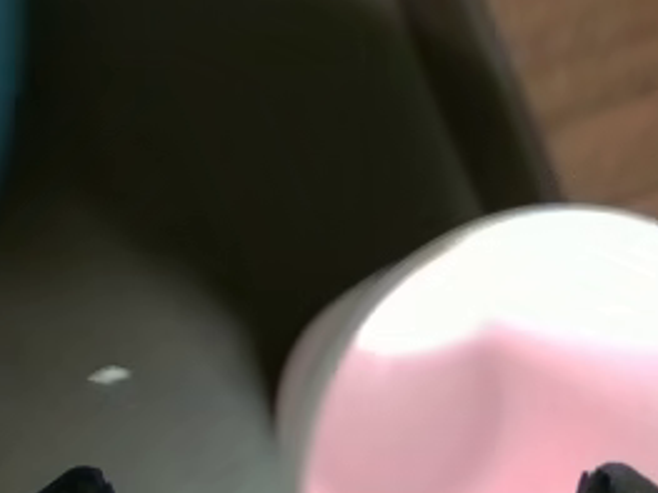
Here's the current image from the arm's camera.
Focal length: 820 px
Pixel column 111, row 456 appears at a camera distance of 176 mm.
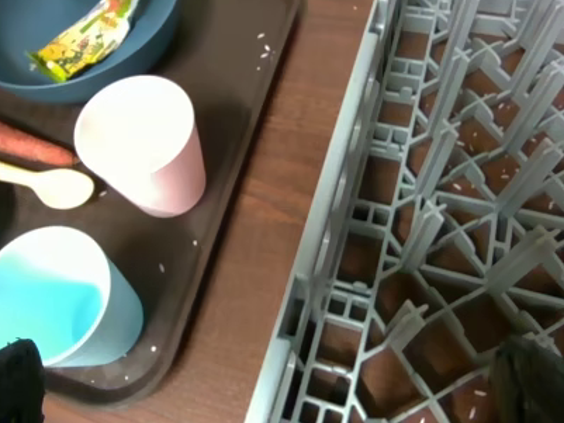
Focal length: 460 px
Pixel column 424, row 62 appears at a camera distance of 367 mm.
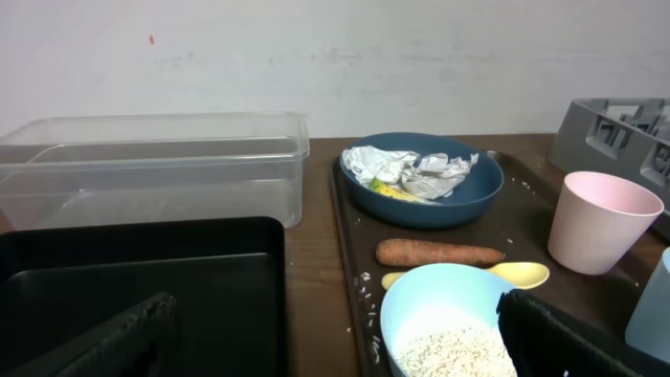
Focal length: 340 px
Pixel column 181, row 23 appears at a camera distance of 506 mm.
